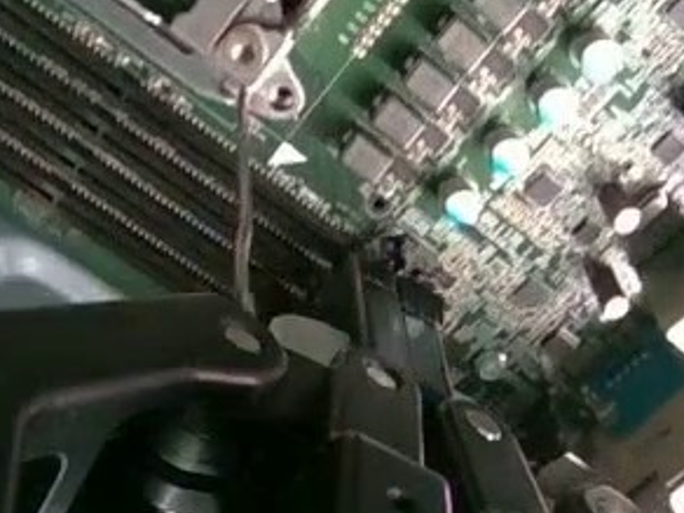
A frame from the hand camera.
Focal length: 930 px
The green motherboard at pixel x=572, y=66 is how far from the camera? Answer in a sentence.
Answer:
The depth is 20.1 centimetres.
The surface at x=392, y=375 is how far from the camera? Tell me briefly.
Answer:
Roughly 12.4 centimetres from the viewpoint.
Less than 40 centimetres from the camera: is that where the surface at x=439, y=33 is? True or false?
Answer:
true
What's the distance from my viewpoint to the surface at x=158, y=59? Tell me briefly.
Answer:
Roughly 20.0 centimetres.
From where the camera stands, is the surface at x=467, y=469 or the surface at x=329, y=1 closer? Answer in a sentence.
Answer:
The surface at x=467, y=469 sits closer.
Give an estimate of the distance between the surface at x=605, y=286 and the green motherboard at pixel x=572, y=66. Answer in a sentence.
Answer:
I'd say 5.1 centimetres.
From the camera, how far is the surface at x=605, y=286? Tell me briefly.
Answer:
Looks like 21.8 centimetres.
